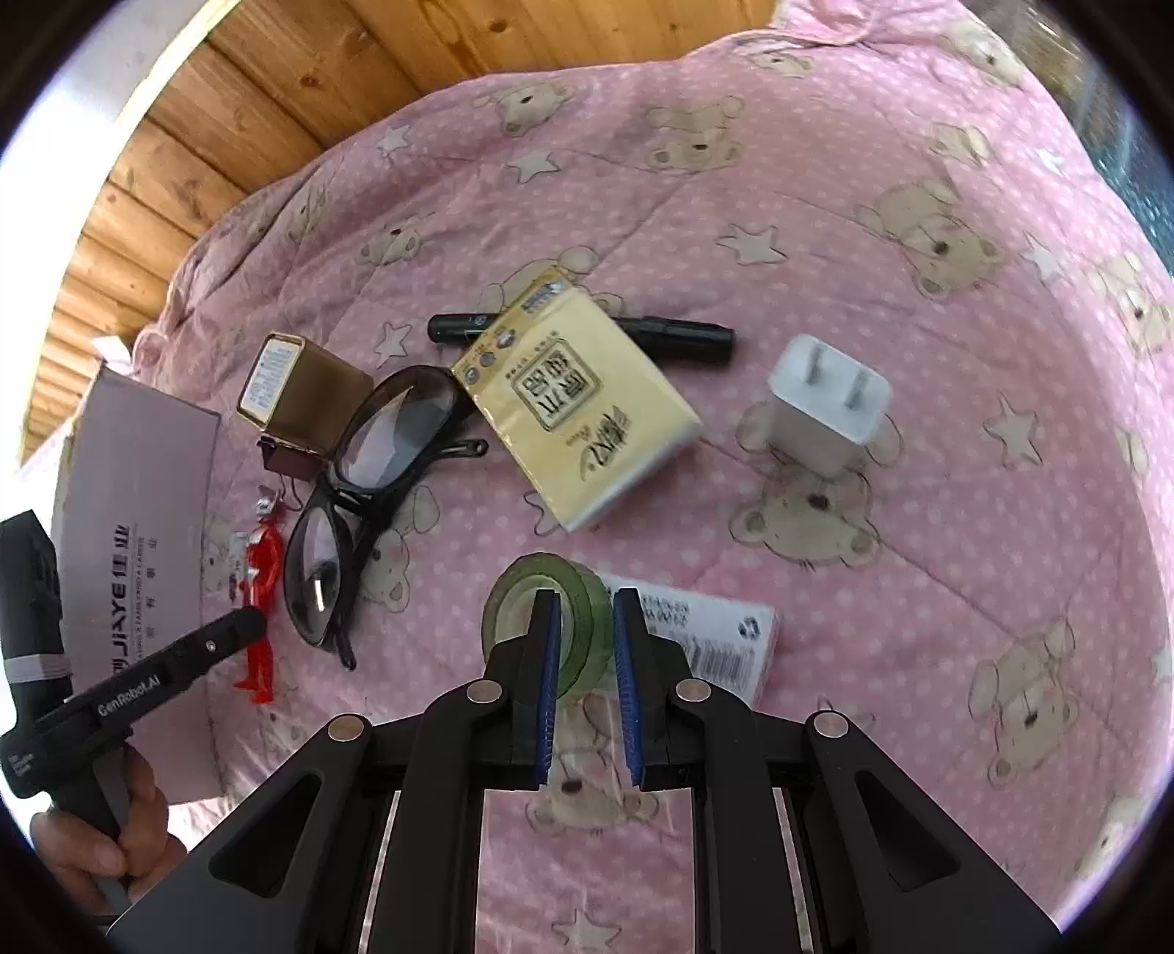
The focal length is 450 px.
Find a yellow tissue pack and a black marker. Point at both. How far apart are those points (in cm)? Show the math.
Yellow tissue pack: pixel (579, 410), depth ≈ 13.6 cm
Black marker: pixel (682, 335), depth ≈ 14.9 cm
Gap across the image ≈ 4.6 cm
Depth gap = 14.9 − 13.6 = 1.3 cm
Straight-line distance = √(gap across the image² + depth gap²) = √(4.6² + 1.3²) = 4.8 cm
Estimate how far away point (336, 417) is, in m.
0.195
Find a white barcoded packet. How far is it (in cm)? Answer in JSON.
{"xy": [704, 638], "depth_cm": 12.1}
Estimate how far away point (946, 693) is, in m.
0.101
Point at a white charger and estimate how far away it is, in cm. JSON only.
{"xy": [829, 410], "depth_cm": 10.1}
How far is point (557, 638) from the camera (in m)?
0.096
